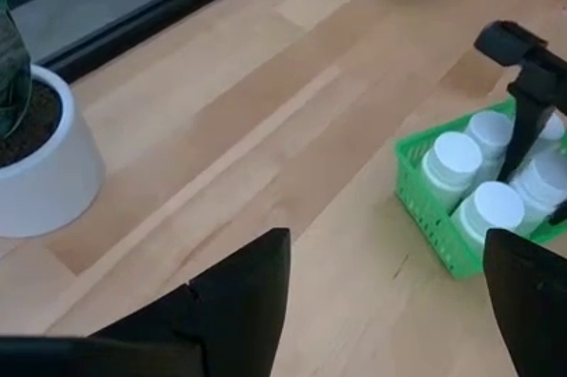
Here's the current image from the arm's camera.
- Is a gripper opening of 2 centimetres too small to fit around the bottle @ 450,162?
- yes
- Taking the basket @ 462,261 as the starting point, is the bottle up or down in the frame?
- up
